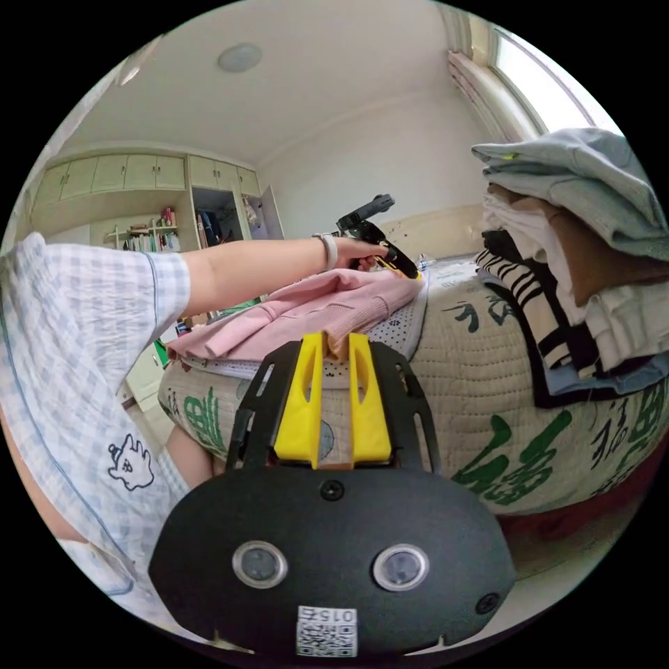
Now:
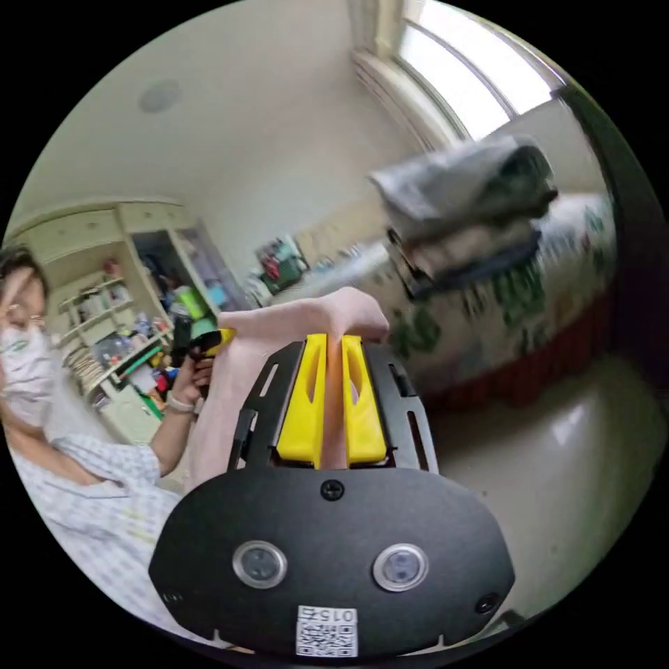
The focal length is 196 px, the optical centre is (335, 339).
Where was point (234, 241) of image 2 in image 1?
[297, 220]
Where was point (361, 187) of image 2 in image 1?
[443, 196]
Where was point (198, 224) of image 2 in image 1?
[266, 195]
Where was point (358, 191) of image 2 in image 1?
[439, 199]
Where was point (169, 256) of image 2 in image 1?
[229, 219]
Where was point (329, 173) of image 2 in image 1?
[412, 173]
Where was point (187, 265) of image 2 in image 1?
[244, 232]
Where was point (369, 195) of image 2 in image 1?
[451, 206]
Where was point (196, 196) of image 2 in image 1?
[270, 166]
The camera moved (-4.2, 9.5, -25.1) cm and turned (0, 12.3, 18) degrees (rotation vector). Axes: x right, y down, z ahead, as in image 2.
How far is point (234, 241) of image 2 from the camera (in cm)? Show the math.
Same point in image 1: (297, 220)
Lens distortion: too large to triangulate
Depth ≈ 267.0 cm
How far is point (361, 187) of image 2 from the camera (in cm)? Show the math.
Same point in image 1: (443, 196)
Lens distortion: too large to triangulate
Depth ≈ 227.2 cm
